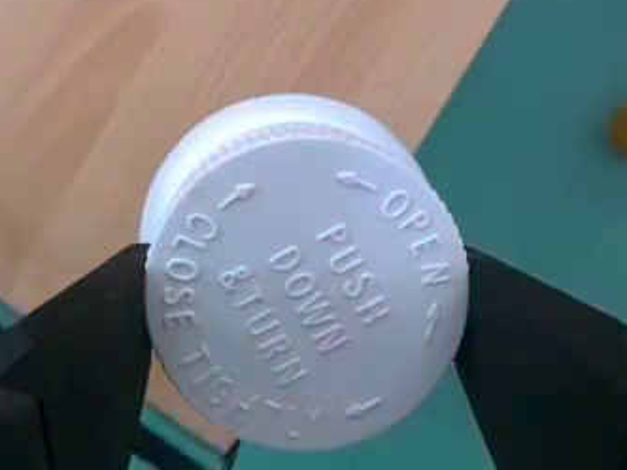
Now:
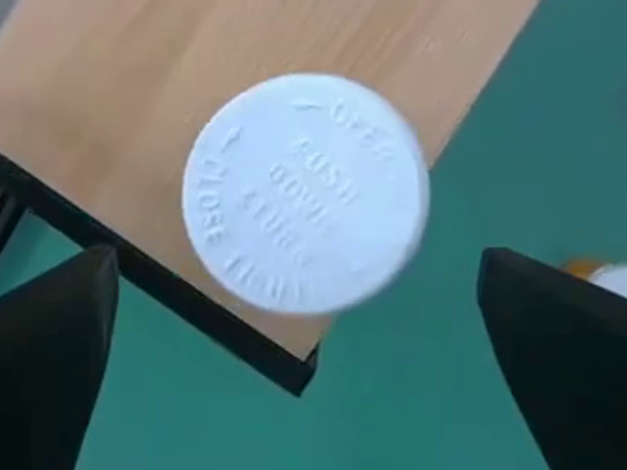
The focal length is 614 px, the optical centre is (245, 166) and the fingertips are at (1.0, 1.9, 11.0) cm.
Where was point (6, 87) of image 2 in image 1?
out of view
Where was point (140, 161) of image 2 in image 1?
[59, 246]
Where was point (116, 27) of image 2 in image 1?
[30, 108]
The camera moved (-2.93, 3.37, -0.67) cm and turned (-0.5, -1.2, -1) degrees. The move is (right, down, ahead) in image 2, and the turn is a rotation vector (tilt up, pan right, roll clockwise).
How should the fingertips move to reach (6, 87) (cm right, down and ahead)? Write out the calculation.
In image 1: out of view, so can't triangulate
Estimated depth ≈ 28.2 cm
Right of the camera = (x − centre x) × depth / focal length = (6 − 245) × 28.2 / 614 = -11.0 cm
Down from the camera = (y − centre y) × depth / focal length = (87 − 166) × 28.2 / 614 = -3.6 cm
From the fingertips = (right, down, depth) − fingertips = (-11.0, -3.6, 28.2) − (1.0, 1.9, 11.0) = (-12.0, -5.5, 17.2) cm
Is that point where the fingertips would close? no
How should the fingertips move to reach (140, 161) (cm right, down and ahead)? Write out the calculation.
In image 1: (59, 246)
Lens distortion: small
With the camera's turn undone = (59, 246) rotated by (0.5, 1.2, 1) degrees = (72, 237)
Shift in y = 237 − 161 = 76 px
Pixels from centre = 237 − 166 = 71 px
Depth = (focal length × move down − pixels from centre × move ahead) / shift = (614 × 3.37 − 71 × (-0.67)) / 76 = (2069.18 − (-47.57)) / 76 = 2116.75 / 76 = 27.9 cm
Right of the camera = (x − centre x) × depth / focal length = (140 − 245) × 27.9 / 614 = -4.8 cm
Down from the camera = (y − centre y) × depth / focal length = (161 − 166) × 27.9 / 614 = -0.2 cm
From the fingertips = (right, down, depth) − fingertips = (-4.8, -0.2, 27.9) − (1.0, 1.9, 11.0) = (-5.8, -2.1, 16.9) cm
Is that point where the fingertips would close? no
